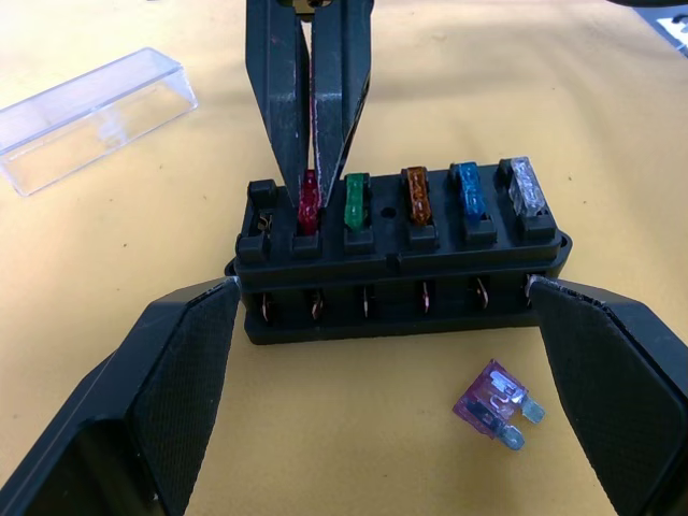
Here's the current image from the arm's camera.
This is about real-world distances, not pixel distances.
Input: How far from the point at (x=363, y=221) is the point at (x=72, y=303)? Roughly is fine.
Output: 11 cm
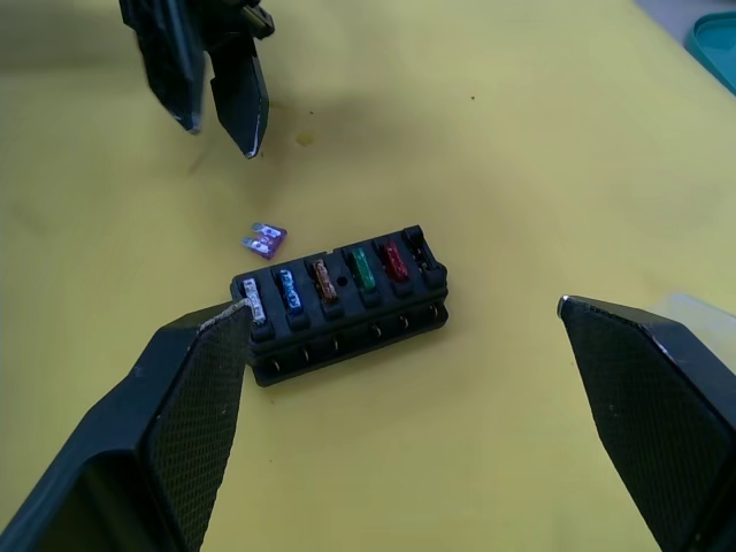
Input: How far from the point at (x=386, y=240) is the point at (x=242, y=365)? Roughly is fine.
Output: 13 cm
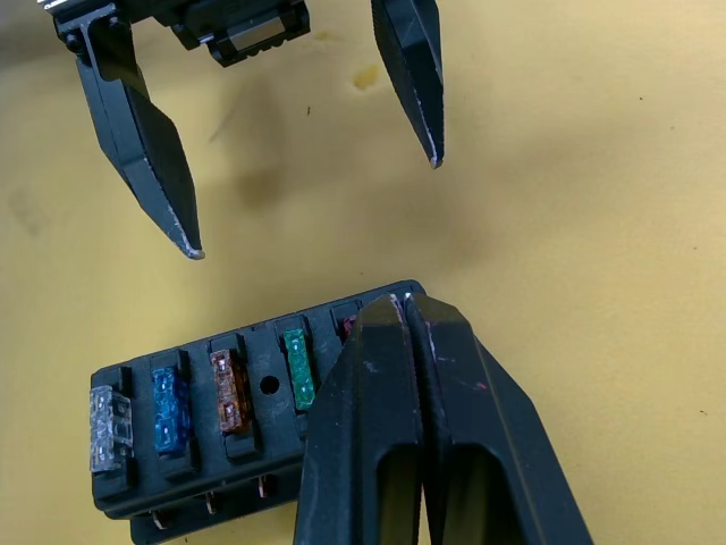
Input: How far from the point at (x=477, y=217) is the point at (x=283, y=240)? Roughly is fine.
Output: 7 cm
